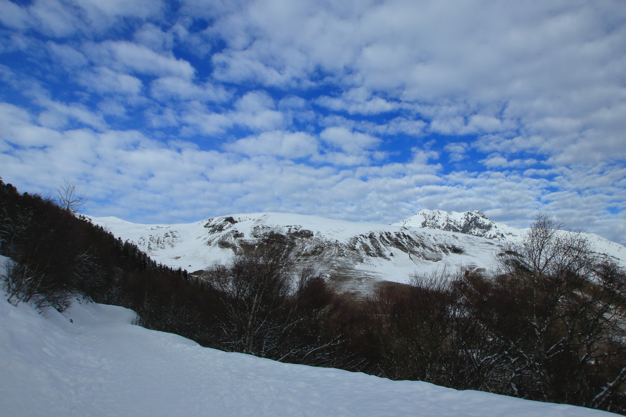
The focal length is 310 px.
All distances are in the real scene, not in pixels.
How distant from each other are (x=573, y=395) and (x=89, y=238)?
177 feet

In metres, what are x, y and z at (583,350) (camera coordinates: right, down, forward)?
(18.89, 9.82, 20.58)

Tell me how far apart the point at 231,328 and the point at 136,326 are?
26.7 ft

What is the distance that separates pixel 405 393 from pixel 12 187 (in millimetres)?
60977

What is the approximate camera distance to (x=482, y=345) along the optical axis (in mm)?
23542

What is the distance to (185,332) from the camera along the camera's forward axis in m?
42.0

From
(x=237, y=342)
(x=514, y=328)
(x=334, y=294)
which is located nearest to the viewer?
(x=514, y=328)

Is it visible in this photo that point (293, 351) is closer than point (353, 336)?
Yes

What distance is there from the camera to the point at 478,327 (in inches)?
968

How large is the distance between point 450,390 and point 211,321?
40.4 meters

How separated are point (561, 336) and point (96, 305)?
44.0 meters

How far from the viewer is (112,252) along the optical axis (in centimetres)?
5780

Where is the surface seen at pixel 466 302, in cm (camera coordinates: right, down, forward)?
(1369, 816, 2667)

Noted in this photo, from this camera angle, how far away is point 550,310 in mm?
18309

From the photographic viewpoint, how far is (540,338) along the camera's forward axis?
18.0 meters

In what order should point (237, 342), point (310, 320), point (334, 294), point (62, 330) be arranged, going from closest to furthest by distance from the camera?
1. point (62, 330)
2. point (237, 342)
3. point (310, 320)
4. point (334, 294)

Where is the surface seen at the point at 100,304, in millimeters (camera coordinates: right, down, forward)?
(-24373, 11039, 38962)

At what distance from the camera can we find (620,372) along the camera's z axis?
16.4 metres

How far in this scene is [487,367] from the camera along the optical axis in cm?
2192

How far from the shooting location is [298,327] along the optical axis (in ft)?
104

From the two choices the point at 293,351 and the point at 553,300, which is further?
the point at 293,351

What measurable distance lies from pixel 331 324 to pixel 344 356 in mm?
5009

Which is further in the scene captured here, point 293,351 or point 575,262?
point 293,351
